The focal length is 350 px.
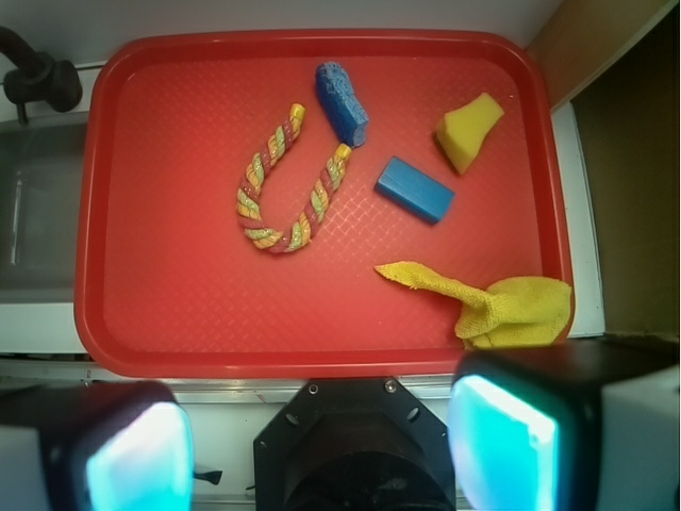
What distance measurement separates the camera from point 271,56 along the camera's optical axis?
12.61 inches

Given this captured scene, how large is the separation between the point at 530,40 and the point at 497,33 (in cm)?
3.4

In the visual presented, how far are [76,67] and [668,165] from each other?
53.1 cm

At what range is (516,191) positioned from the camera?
30.6 cm

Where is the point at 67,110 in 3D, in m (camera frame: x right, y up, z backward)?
(-0.250, 0.147, -0.322)

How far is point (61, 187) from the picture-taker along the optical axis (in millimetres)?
316

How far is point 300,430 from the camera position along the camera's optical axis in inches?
10.47

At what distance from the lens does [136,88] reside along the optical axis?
0.317 meters

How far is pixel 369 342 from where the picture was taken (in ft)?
0.959

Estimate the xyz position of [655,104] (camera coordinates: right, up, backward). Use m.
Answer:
(0.248, 0.116, -0.230)

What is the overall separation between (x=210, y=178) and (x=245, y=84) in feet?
0.309

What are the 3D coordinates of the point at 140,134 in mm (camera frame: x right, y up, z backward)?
(-167, 115, -312)

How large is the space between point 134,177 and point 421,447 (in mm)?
329

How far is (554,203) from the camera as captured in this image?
291 mm

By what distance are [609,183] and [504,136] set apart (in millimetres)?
99

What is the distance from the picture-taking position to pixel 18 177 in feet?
1.040

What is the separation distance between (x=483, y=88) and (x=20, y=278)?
46.6cm

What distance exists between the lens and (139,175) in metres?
0.308
